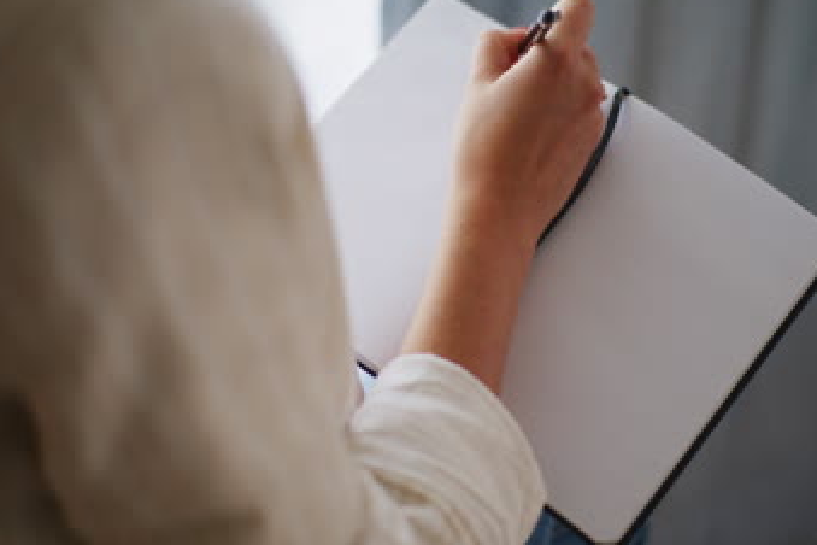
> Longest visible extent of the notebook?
around 26.0 centimetres
